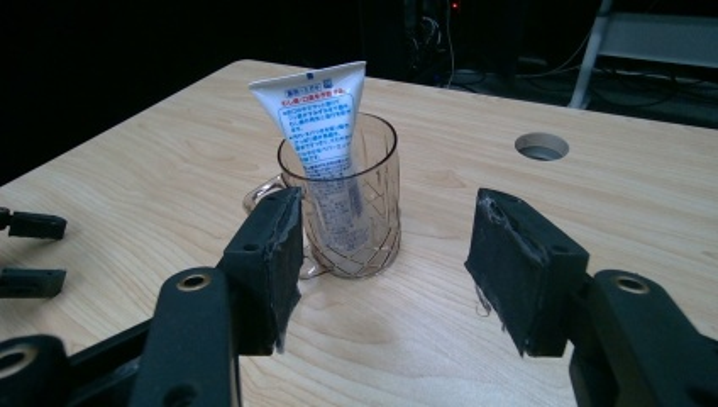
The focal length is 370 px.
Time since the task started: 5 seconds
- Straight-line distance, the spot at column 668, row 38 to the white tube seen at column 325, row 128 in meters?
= 1.565
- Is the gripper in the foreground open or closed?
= Open
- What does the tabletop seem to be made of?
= Light-coloured wood or wood laminate
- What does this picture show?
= A robot gripper's two dark fingers are open in front of a clear mug holding a white tube on a light wooden table.
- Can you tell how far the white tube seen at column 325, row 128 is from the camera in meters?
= 0.203
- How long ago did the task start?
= The task started 5 seconds ago.
